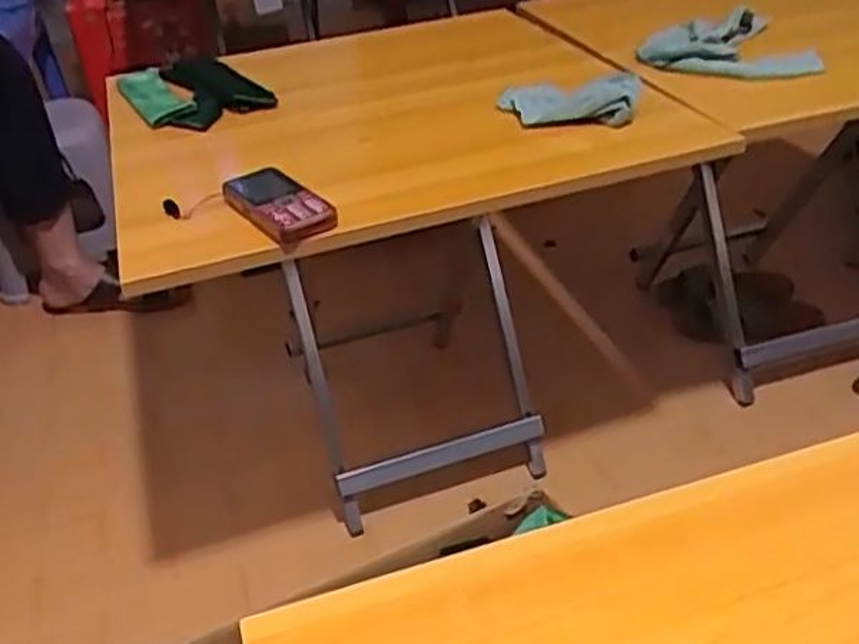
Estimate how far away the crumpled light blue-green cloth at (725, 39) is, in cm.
101.5
